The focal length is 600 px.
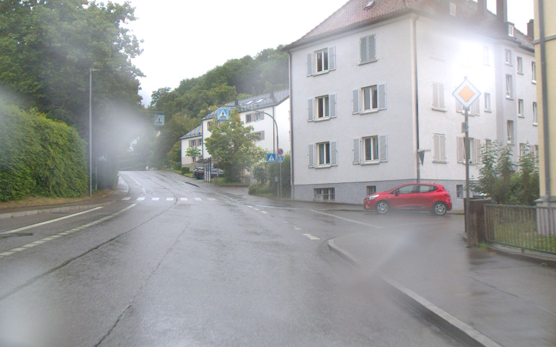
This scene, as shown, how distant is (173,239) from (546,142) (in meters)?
9.15

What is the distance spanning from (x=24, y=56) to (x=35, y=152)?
523 inches

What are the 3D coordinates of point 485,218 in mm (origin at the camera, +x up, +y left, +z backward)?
(-827, -3965, -11515)

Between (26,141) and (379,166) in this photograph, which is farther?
(379,166)

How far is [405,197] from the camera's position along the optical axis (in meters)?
27.6

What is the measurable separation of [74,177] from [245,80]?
1301 centimetres

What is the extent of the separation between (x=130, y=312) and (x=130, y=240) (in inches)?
306

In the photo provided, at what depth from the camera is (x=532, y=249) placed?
983 centimetres

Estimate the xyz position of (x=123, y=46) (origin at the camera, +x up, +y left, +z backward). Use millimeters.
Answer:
(8206, 10422, -40252)

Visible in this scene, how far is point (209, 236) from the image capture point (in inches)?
602

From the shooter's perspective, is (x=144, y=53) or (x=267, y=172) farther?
(x=267, y=172)

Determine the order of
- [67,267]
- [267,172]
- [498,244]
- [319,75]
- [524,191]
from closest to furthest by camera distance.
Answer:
[67,267], [498,244], [524,191], [319,75], [267,172]

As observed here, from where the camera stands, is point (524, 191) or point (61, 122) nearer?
point (524, 191)

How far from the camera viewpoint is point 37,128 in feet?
95.1

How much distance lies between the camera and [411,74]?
31897 mm

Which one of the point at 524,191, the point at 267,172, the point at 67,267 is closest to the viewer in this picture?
the point at 67,267

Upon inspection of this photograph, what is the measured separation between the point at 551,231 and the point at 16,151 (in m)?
22.4

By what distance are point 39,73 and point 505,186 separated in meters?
32.5

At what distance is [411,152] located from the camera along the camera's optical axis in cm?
3179

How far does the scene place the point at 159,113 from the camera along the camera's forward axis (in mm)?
44885

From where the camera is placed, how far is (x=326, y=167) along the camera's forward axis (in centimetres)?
3639

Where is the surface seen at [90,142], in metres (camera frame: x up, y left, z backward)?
(2.06, 13.17, -41.79)

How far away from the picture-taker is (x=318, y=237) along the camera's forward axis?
1526cm
